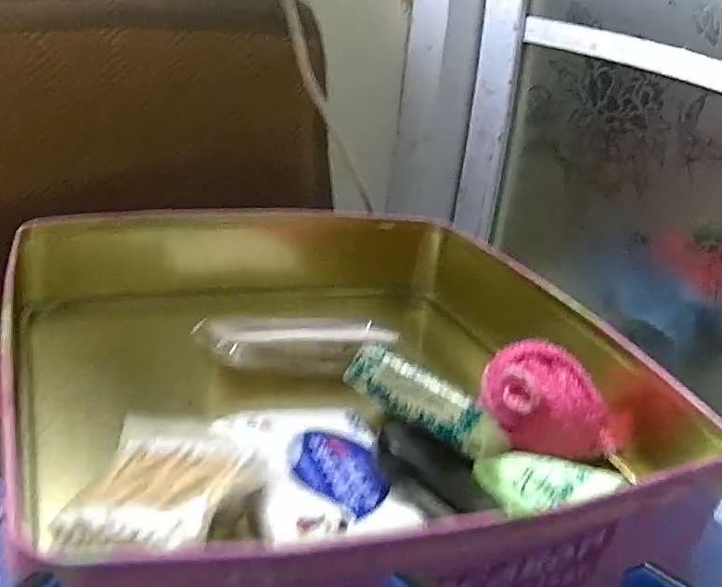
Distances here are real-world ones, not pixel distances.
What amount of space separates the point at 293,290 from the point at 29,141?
209 millimetres

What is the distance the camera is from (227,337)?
1.215 ft

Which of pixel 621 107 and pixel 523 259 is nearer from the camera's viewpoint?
pixel 621 107

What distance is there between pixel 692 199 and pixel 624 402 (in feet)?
0.72

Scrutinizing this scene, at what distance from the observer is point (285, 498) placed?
26.7 centimetres

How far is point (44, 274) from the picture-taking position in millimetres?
405

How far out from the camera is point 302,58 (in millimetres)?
434

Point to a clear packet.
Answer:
(291, 343)

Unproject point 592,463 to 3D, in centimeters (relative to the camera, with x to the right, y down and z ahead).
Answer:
(12.3, 8.3, 33.8)

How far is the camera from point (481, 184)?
62.8 centimetres

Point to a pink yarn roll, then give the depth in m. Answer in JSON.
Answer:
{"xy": [542, 398], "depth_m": 0.327}

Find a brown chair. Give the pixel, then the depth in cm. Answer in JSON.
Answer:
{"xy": [78, 157], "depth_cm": 41.8}

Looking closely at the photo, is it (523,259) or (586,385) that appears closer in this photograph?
(586,385)

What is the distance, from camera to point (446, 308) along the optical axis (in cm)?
50.5

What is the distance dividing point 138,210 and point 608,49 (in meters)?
0.39

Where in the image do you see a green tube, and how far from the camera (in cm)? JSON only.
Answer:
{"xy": [542, 482], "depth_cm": 27.3}

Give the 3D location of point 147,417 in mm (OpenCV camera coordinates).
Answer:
(-105, 60, 324)

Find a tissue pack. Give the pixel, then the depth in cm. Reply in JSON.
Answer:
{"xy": [328, 477], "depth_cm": 28.6}

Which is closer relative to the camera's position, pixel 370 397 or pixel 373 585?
pixel 373 585

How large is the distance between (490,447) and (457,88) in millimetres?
398

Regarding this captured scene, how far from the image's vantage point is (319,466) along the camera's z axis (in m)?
0.29

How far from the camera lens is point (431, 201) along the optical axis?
64.9 centimetres

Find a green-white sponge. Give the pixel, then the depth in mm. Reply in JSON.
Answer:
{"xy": [421, 394], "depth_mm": 316}
